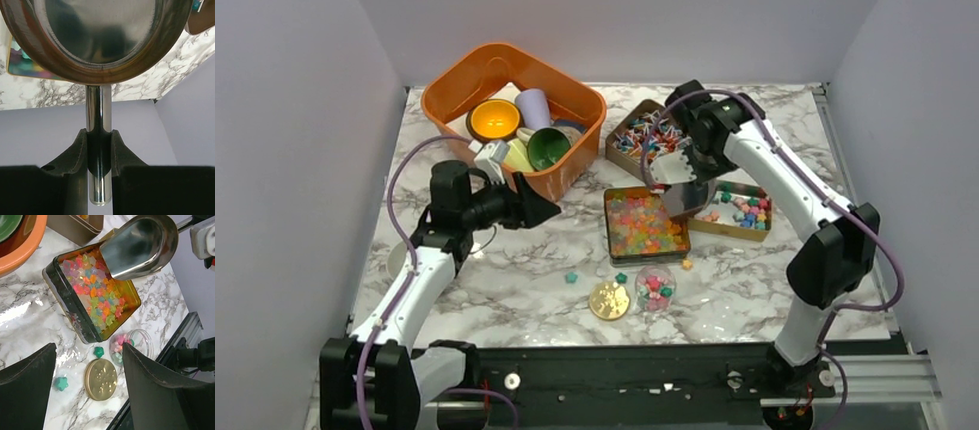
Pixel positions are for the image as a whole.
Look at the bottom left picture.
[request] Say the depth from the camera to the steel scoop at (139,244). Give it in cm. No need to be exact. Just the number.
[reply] 36
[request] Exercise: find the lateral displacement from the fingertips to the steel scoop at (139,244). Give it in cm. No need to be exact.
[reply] 10 to the right
